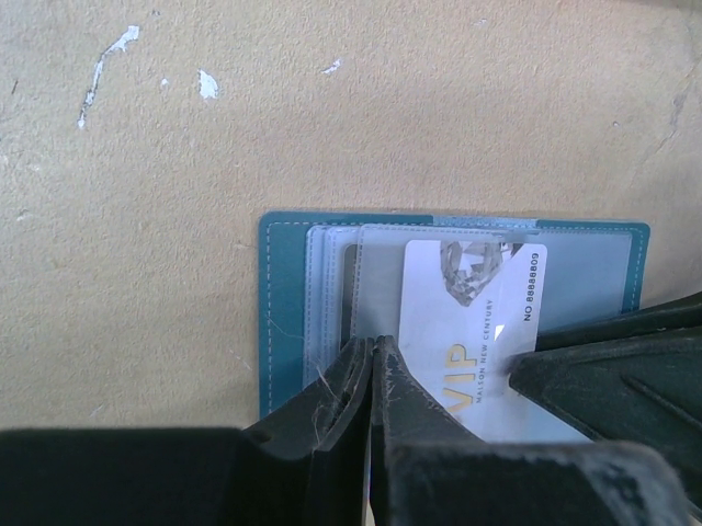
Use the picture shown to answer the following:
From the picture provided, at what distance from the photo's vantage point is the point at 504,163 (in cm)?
16.8

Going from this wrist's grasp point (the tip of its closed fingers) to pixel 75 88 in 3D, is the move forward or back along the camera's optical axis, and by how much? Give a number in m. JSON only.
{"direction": "back", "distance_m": 0.020}

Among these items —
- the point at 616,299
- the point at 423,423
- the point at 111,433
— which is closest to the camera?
the point at 111,433

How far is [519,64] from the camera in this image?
163mm

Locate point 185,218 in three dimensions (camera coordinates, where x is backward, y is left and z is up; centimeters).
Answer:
(-14.1, 4.7, 1.3)

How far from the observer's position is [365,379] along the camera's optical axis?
103mm

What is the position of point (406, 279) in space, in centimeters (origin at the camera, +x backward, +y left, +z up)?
(-15.5, -1.9, -0.6)

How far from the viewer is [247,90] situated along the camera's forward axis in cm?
14.0

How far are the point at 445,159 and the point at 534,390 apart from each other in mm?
85

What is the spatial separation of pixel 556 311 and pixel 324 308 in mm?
95

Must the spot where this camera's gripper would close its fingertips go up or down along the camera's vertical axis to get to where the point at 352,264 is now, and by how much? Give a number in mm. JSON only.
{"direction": "up", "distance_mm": 26}

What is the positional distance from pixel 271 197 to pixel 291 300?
0.108 ft

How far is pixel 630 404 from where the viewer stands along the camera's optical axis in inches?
5.64

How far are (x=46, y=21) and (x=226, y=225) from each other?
0.065 meters

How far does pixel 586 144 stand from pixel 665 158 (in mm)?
45

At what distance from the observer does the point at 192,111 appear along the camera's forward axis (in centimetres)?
13.6

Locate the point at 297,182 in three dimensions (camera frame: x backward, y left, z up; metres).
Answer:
(-0.148, 0.016, 0.025)

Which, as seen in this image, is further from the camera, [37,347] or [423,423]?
[37,347]

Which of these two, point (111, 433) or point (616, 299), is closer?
point (111, 433)

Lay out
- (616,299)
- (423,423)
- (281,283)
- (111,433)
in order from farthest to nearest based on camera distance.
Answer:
(616,299) > (281,283) > (423,423) > (111,433)

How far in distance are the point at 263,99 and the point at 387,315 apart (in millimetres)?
77

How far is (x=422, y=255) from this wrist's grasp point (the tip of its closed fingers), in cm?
3.4

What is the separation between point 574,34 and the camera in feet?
0.547

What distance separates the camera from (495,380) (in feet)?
0.559

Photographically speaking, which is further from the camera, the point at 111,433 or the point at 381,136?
the point at 381,136

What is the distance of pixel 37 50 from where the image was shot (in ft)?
0.408

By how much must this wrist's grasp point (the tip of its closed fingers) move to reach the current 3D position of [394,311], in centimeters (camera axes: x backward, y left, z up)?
(-0.9, -0.8, 1.0)
